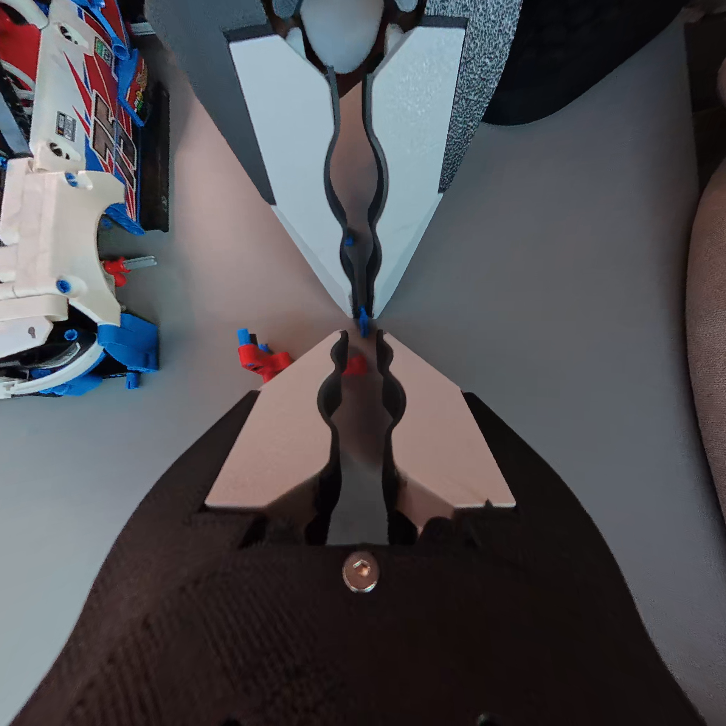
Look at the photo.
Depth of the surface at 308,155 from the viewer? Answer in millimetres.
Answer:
98 millimetres
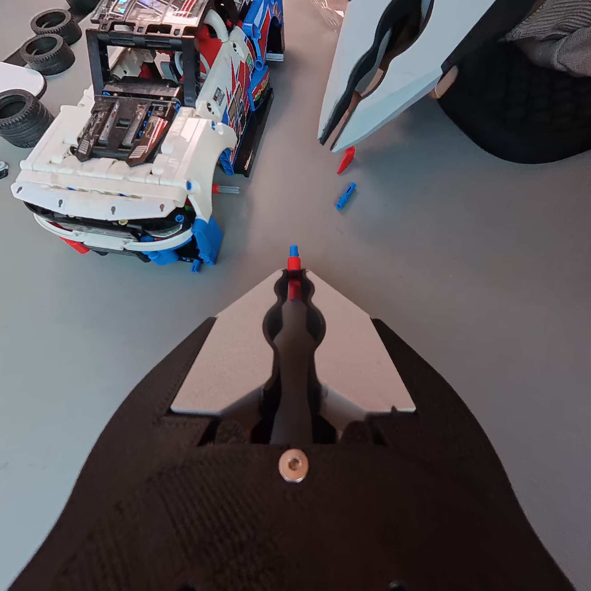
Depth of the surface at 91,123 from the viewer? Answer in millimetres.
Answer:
153 millimetres
